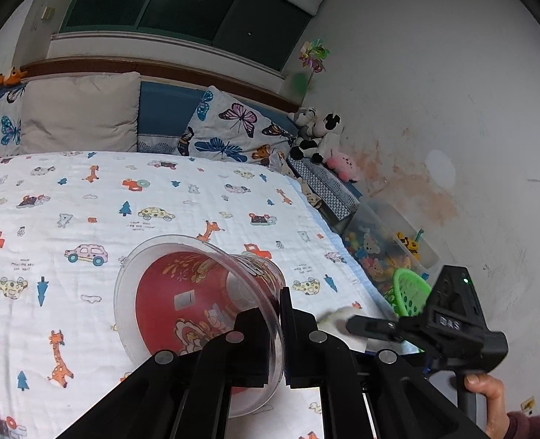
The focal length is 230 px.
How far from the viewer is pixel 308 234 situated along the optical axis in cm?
40.4

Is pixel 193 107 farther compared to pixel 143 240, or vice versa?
pixel 193 107

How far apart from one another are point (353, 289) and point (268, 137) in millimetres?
1020

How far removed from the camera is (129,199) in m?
0.280

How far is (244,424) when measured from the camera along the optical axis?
130 mm

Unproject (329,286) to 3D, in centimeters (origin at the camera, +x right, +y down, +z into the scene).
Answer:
(8.8, 9.7, 31.7)

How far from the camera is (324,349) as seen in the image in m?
0.065

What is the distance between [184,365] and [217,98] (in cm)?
115.1

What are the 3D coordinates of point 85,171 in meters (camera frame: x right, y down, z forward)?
(-0.302, -0.086, 0.275)

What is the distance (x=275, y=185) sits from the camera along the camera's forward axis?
510 mm

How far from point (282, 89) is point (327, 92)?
0.572m

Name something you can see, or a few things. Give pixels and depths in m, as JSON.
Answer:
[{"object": "green basket", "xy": [409, 293], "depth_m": 0.483}, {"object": "printed bedspread", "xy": [162, 207], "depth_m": 0.299}, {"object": "red canister", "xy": [202, 317], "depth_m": 0.136}]

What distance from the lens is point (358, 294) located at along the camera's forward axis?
0.329 metres

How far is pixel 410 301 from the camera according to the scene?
19.10 inches

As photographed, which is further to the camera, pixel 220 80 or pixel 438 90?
pixel 220 80

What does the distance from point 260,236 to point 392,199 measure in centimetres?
101.1

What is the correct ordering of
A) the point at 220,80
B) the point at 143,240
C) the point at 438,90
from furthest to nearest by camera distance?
the point at 220,80 > the point at 438,90 > the point at 143,240

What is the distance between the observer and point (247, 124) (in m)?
1.088
